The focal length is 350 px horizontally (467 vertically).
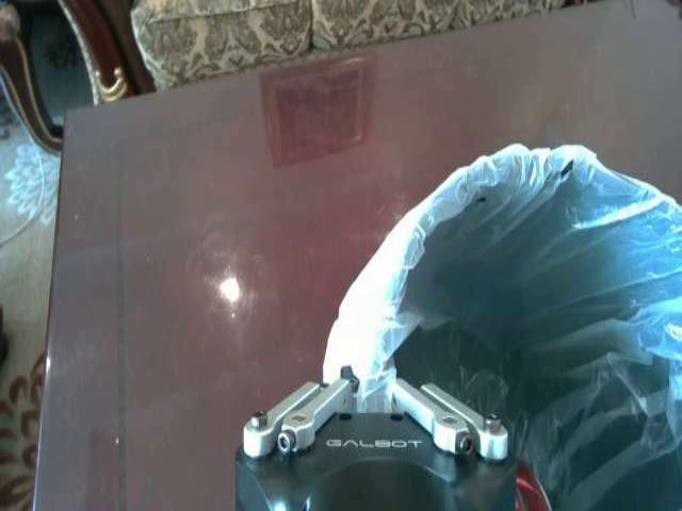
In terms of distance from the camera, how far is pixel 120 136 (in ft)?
2.18

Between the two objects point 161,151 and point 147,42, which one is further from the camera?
point 147,42

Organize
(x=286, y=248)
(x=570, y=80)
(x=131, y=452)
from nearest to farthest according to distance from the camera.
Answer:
1. (x=131, y=452)
2. (x=286, y=248)
3. (x=570, y=80)

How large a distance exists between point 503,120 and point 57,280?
2.761 feet

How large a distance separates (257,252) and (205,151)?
0.22 metres

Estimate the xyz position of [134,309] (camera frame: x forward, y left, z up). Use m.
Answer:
(0.500, 0.305, -0.056)

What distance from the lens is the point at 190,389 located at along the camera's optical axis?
0.45m

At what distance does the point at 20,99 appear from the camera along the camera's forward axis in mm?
1118

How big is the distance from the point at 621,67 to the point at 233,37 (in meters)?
1.06

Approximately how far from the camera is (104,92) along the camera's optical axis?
3.499 ft

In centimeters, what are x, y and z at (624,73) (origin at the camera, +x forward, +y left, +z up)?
(85.0, -68.9, 34.0)

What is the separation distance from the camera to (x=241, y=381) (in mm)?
457

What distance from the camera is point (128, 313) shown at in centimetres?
49.6

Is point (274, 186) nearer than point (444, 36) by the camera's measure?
Yes

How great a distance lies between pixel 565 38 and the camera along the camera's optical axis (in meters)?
0.92

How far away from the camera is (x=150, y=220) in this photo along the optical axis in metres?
0.57

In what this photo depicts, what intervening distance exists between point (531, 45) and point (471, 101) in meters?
0.28

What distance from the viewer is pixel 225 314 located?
0.50 meters

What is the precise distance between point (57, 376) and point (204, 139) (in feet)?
1.23

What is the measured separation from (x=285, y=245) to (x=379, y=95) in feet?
1.19

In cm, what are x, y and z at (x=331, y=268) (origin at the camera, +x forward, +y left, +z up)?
(54.5, 2.1, -1.3)

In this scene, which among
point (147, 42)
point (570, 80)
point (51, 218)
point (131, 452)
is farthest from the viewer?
point (51, 218)

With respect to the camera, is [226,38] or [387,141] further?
[226,38]
